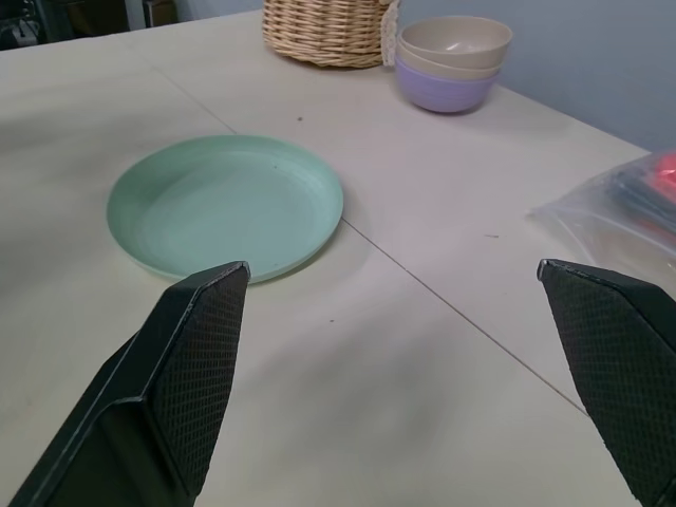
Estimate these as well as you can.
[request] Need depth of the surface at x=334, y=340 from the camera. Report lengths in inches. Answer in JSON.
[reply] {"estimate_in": 11.3}
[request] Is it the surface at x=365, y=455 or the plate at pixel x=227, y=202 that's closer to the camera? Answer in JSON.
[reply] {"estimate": "surface at x=365, y=455"}
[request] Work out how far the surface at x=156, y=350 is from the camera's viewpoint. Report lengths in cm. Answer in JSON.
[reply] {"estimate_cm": 6.3}
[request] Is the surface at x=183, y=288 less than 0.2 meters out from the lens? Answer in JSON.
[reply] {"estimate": true}
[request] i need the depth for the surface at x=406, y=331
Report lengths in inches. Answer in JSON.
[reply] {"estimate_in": 11.8}
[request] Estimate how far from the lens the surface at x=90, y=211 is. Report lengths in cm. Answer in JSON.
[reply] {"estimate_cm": 35.4}
